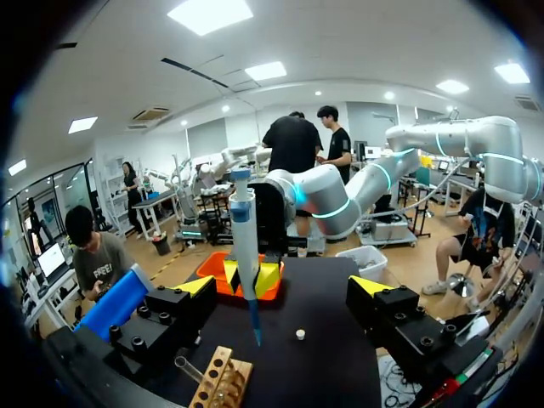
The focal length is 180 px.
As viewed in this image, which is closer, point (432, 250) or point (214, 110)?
point (432, 250)

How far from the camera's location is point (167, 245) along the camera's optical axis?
2.36 meters

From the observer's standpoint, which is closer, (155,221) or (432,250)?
(432,250)

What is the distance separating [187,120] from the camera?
4.19 meters

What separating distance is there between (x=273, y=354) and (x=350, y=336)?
0.681 feet

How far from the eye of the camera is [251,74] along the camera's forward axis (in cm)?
229.3

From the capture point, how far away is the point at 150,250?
8.118ft

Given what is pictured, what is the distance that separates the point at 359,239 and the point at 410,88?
3.48 meters

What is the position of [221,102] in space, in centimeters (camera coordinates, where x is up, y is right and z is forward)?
(246.7, -132.0, 334.8)

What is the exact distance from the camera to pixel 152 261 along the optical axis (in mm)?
2162

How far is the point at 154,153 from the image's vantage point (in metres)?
4.28

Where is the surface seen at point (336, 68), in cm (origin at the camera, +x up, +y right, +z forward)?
(248.1, 96.1, 226.1)

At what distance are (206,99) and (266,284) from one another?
420.6 cm

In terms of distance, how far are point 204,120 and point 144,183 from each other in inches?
136.74

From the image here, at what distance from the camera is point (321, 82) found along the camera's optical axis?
2.81 m

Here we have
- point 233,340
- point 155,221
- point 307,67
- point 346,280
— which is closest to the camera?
point 233,340

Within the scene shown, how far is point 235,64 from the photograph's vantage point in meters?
1.90

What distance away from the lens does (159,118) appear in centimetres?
324.4

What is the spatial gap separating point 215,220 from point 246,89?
107.86 inches

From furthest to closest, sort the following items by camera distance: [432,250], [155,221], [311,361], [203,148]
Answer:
[203,148] → [155,221] → [432,250] → [311,361]

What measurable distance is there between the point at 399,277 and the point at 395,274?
60 millimetres

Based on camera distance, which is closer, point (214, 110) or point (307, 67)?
point (307, 67)

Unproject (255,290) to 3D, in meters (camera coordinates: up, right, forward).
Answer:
(-0.079, -0.025, 0.170)
